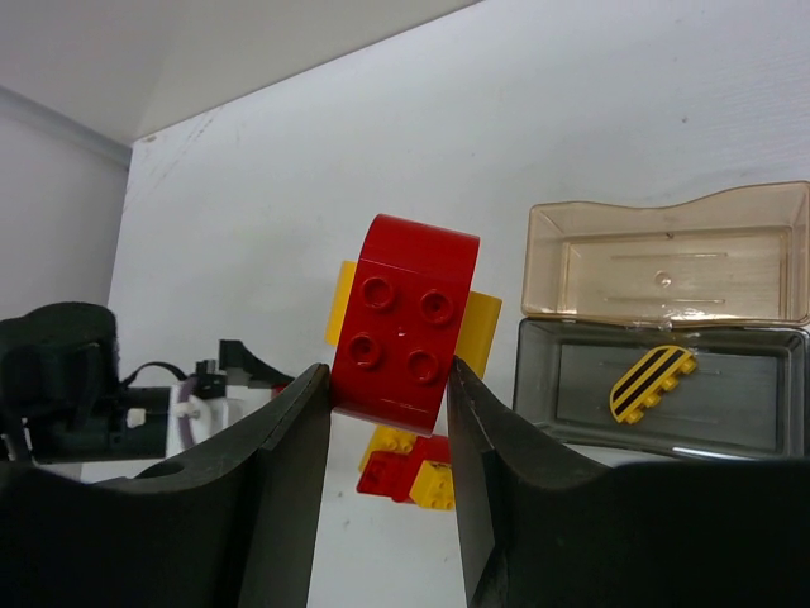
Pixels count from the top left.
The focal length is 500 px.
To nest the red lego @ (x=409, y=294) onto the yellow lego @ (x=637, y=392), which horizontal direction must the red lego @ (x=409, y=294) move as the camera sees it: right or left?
right
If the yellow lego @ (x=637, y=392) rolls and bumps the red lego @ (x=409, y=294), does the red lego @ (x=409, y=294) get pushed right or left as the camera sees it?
left
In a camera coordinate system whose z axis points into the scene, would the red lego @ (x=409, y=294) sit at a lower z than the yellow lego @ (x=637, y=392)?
yes
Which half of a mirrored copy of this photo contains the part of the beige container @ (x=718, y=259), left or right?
left
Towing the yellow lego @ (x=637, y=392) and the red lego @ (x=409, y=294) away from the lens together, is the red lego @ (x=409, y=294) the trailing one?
yes
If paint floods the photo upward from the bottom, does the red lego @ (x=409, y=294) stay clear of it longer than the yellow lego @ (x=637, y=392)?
yes
